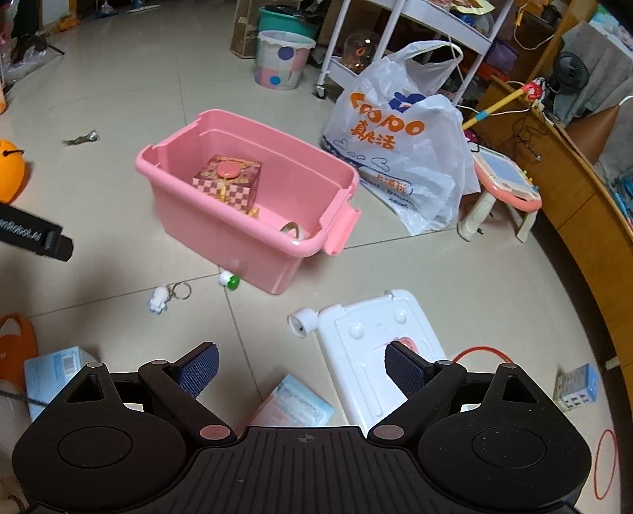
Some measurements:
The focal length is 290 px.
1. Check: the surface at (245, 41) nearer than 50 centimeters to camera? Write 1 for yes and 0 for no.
0
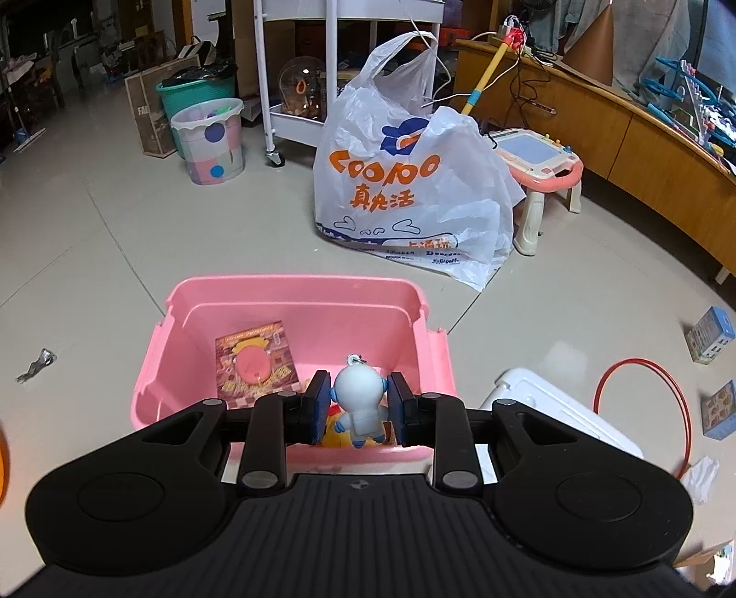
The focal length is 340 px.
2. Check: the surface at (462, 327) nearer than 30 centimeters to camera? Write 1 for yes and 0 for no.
0
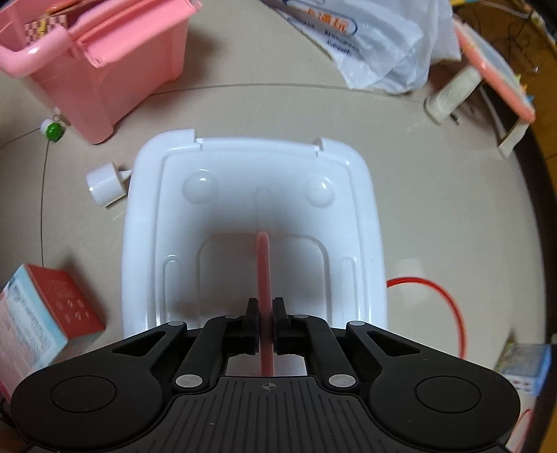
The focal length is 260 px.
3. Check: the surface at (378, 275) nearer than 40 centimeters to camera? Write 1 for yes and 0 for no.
1
